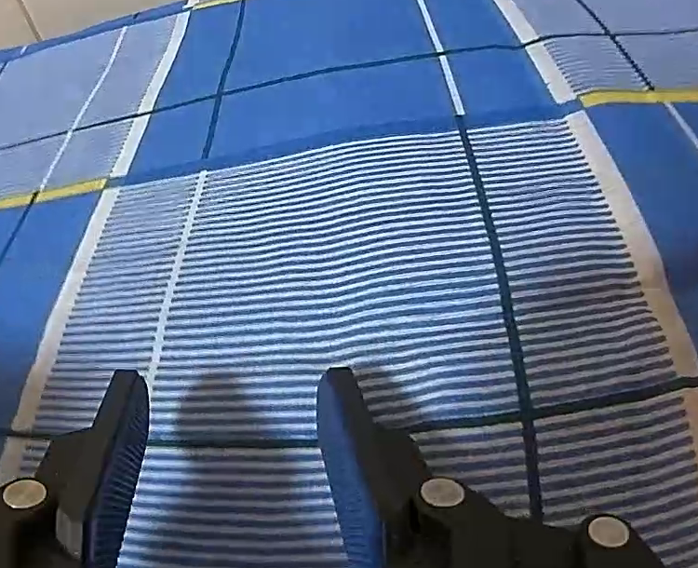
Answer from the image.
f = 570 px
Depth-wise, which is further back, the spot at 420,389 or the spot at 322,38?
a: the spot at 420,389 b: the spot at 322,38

b

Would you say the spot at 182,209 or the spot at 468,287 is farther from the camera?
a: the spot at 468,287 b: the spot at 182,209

b

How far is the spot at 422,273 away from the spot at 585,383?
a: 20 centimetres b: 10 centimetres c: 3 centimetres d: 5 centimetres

d

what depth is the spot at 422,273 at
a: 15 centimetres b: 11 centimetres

a

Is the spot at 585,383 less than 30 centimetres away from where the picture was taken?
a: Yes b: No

a

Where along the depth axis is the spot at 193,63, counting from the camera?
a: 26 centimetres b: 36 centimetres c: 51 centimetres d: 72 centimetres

a

